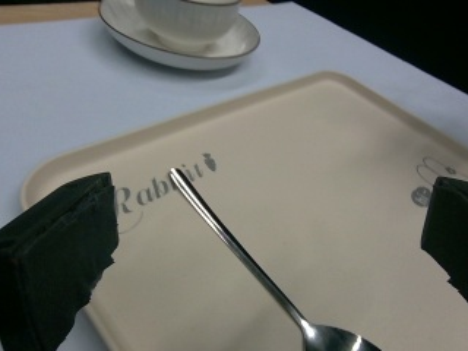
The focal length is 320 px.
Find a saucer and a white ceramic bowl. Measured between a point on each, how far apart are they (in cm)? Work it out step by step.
Saucer: pixel (199, 62), depth: about 31.4 cm
White ceramic bowl: pixel (189, 22), depth: about 30.8 cm
Difference in the image plane: about 3.8 cm
Depth difference = 31.4 - 30.8 = 0.6 cm
Distance = sqrt(difference in the image plane^2 + depth difference^2) = sqrt(3.8^2 + 0.6^2) = 3.8 cm
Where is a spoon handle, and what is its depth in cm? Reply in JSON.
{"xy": [186, 189], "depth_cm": 22.2}
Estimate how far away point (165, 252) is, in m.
0.183
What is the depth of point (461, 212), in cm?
7.6
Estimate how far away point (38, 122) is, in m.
0.237
